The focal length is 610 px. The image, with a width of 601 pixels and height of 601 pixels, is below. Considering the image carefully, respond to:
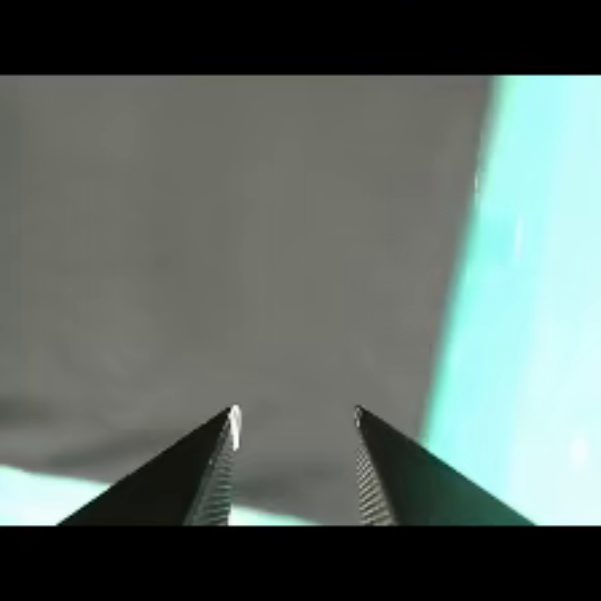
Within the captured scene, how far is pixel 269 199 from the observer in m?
0.284

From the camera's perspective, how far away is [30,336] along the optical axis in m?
0.334

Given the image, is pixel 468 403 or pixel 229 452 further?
pixel 468 403

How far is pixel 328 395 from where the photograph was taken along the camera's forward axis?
0.312 m

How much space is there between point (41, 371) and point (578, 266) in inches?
10.79

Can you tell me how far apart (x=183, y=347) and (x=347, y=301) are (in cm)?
8.8

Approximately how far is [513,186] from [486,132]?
0.084ft

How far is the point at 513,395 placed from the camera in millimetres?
294

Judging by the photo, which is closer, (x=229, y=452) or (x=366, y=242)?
(x=229, y=452)

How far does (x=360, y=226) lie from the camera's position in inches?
11.01

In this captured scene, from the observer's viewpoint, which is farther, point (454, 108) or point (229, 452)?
point (454, 108)

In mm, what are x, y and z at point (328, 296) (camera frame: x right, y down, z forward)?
(32, -18, 293)

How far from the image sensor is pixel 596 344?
0.278 m

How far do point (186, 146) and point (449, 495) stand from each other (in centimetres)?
21.7

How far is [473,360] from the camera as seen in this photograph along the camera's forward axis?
292 mm

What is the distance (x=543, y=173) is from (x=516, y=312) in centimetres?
6.2

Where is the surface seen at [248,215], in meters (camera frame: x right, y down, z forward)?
(-0.006, -0.055, 0.288)

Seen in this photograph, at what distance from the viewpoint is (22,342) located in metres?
0.336

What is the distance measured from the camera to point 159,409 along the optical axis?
13.15 inches

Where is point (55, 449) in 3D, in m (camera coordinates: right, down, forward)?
(-0.120, 0.067, 0.359)

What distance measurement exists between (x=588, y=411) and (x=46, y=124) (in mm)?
290
